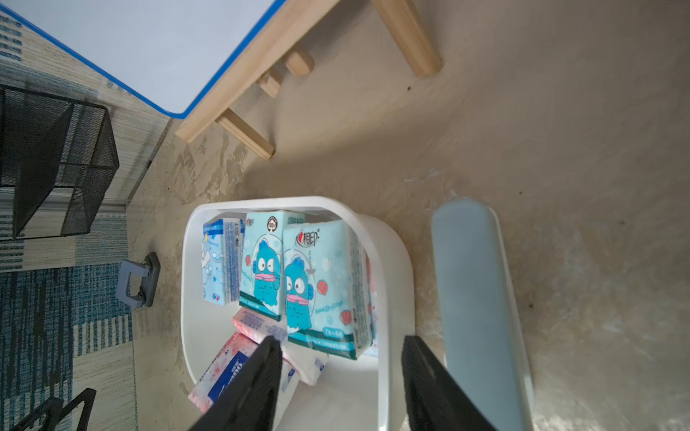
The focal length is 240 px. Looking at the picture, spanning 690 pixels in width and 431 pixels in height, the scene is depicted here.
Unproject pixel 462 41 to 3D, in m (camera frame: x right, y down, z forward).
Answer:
(0.078, -0.103, 0.155)

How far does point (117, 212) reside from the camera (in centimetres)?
74.8

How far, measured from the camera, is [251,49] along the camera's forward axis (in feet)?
0.475

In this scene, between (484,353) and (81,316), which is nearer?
(484,353)

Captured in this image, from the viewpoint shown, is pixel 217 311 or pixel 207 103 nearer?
pixel 207 103

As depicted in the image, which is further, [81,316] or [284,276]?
[81,316]

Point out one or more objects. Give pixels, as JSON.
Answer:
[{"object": "box wall", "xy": [396, 269]}]

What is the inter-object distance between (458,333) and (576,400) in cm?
7.1

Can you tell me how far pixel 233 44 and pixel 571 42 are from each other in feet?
0.628

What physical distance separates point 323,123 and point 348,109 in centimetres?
3.0

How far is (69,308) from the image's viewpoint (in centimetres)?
60.9

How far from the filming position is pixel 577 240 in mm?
120

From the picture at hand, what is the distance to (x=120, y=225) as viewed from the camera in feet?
2.467

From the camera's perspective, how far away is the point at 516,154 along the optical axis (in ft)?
0.447

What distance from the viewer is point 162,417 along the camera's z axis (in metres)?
0.474

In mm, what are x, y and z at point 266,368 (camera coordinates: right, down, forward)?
(-25, 48, 81)

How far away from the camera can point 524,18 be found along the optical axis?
5.34 inches

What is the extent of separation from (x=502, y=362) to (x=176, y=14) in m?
0.241
